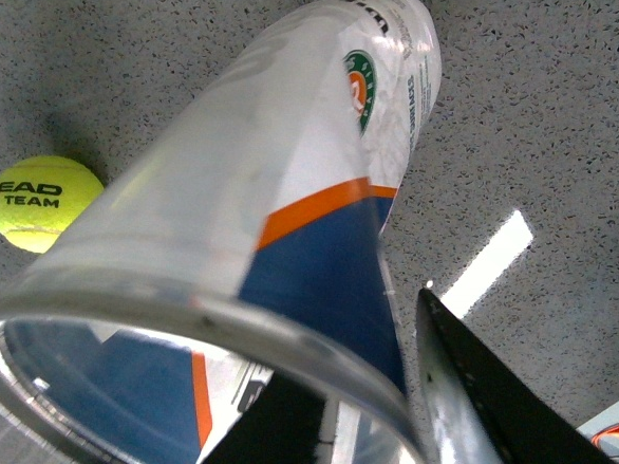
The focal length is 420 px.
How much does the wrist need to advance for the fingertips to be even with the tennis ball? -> About 15.8 centimetres.
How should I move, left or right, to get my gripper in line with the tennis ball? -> Left.
